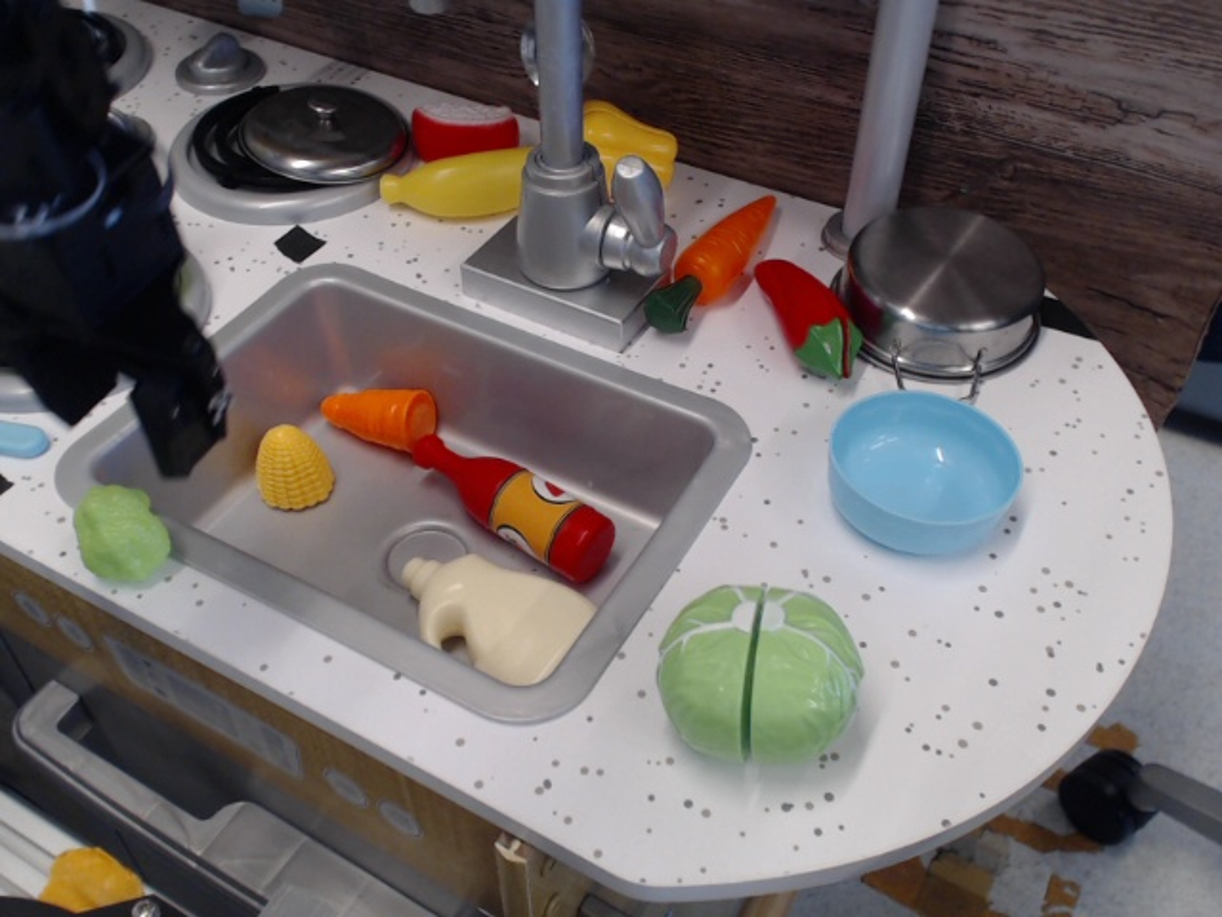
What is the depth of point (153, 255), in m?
0.371
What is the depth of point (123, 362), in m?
0.378
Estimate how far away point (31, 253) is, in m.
0.338
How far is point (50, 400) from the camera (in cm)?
41.3
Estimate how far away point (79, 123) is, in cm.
31.3
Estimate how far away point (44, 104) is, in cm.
30.9
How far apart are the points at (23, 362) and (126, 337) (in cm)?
6.0
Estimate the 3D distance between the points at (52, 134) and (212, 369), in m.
0.092
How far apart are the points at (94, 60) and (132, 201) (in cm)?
4.2
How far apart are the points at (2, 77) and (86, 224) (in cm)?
4.3
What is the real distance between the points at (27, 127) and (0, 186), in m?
0.023
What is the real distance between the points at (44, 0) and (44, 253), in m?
0.073
